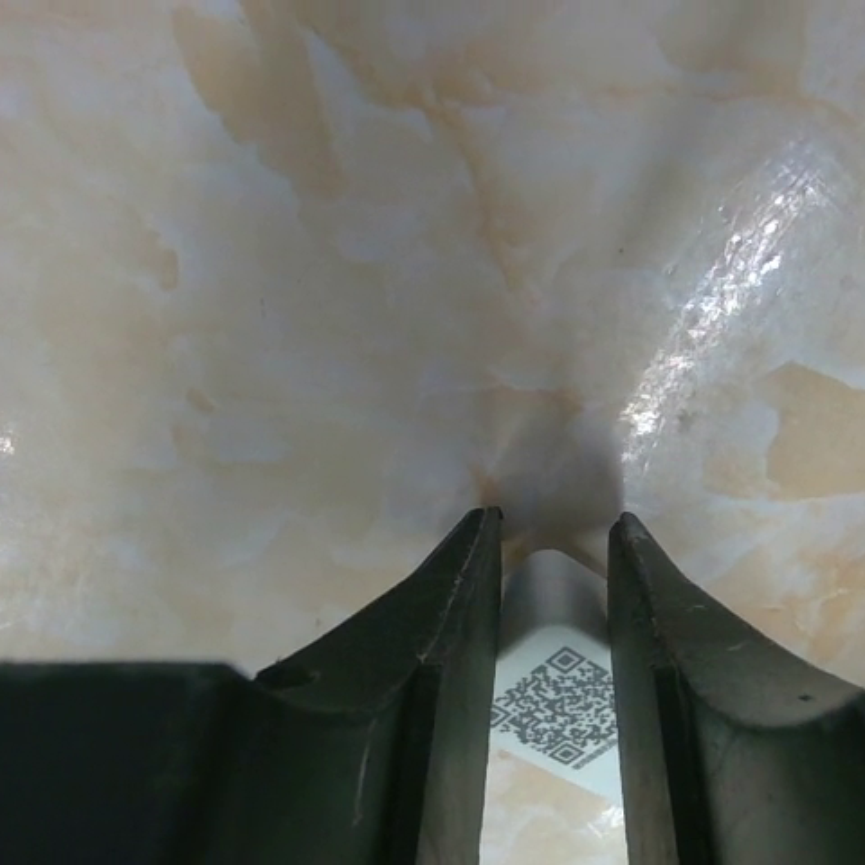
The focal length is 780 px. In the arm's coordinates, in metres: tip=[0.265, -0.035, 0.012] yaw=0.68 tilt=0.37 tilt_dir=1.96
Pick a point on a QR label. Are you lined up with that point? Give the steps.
QR label: pixel (555, 710)
Where the gripper would land: (547, 523)
Gap right in the picture ~ -0.001 m
Gap up in the picture ~ -0.028 m
Picture right, in the arm's axes = (cos(yaw), sin(yaw)) = (cos(0.68), sin(0.68)) = (0.778, 0.629)
Picture up, in the arm's axes = (-sin(yaw), cos(yaw)) = (-0.629, 0.778)
Move = gap right * picture right + gap up * picture up = -0.001 * (0.778, 0.629) + (-0.028) * (-0.629, 0.778) = (0.017, -0.022) m
New position = tip + move = (0.265, -0.035) + (0.017, -0.022) = (0.282, -0.057) m
Length of the move = sqrt(0.017**2 + (-0.022)**2) = 0.028 m
Lined up (within 0.02 m)? 0.028 >= 0.02, so no
